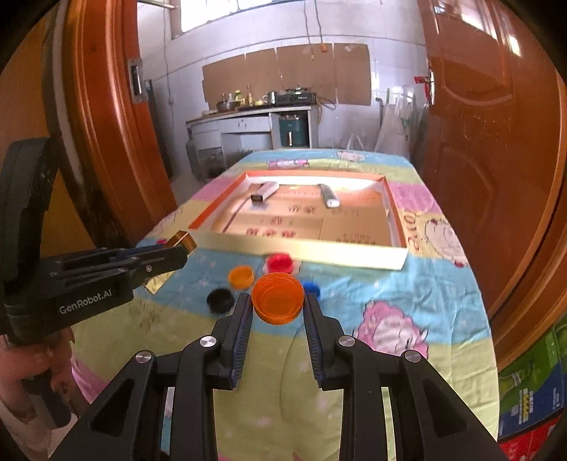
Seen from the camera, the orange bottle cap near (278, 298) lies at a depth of 0.119 m.
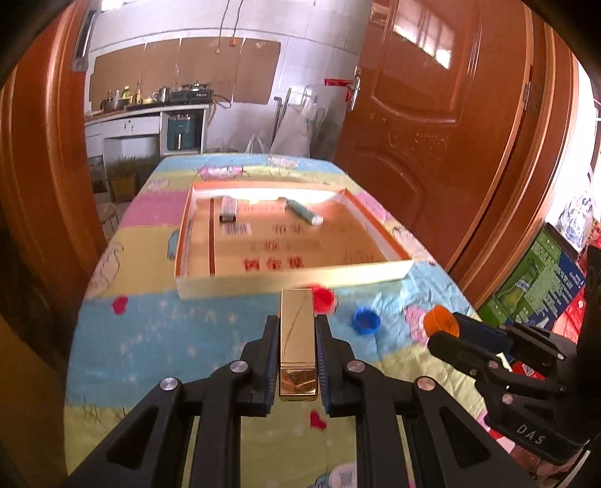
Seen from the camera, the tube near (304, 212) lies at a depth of 0.371 m.
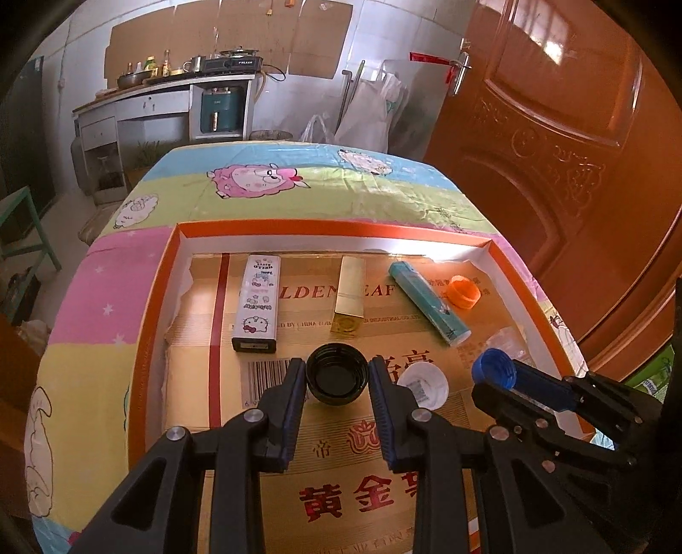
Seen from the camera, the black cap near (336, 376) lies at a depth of 0.125 m.
